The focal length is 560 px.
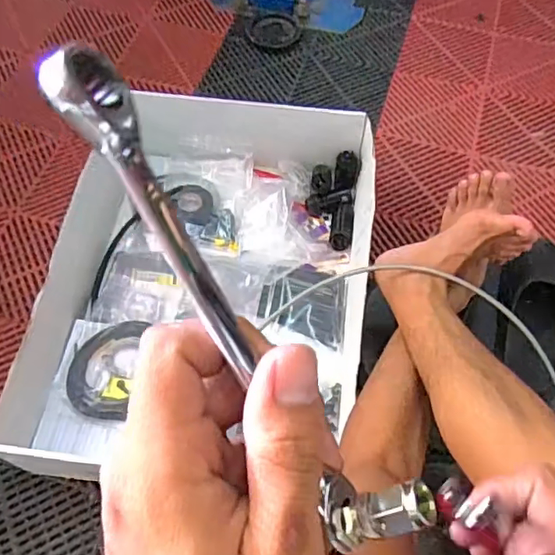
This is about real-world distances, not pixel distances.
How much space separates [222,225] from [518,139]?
650mm

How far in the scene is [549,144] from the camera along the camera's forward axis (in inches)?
44.87

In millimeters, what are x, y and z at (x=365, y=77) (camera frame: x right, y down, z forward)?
(194, -442, 1239)

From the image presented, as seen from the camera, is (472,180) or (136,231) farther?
(136,231)

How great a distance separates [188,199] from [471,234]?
499 mm

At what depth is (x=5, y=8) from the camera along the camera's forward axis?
1318 mm

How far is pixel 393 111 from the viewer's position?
1176 mm

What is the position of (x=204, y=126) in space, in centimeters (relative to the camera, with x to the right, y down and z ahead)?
(-13.2, -27.3, 101.8)

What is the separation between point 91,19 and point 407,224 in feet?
2.90

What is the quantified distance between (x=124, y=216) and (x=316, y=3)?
73.0 centimetres

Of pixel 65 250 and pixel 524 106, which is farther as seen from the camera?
pixel 524 106

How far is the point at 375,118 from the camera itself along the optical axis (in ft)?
3.84

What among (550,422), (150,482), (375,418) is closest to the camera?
(150,482)

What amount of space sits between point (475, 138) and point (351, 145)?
29.3cm

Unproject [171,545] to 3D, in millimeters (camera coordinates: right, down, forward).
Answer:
(-26, 65, 138)

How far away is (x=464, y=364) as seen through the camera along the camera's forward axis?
24.30 inches

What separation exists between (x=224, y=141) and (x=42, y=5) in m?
0.66

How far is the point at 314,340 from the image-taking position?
896mm

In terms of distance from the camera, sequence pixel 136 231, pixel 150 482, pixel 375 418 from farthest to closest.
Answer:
1. pixel 136 231
2. pixel 375 418
3. pixel 150 482

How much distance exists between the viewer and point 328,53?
4.196 ft

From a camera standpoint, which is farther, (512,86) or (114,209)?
(512,86)

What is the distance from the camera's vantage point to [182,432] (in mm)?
146

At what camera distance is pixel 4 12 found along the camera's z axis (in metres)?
1.30
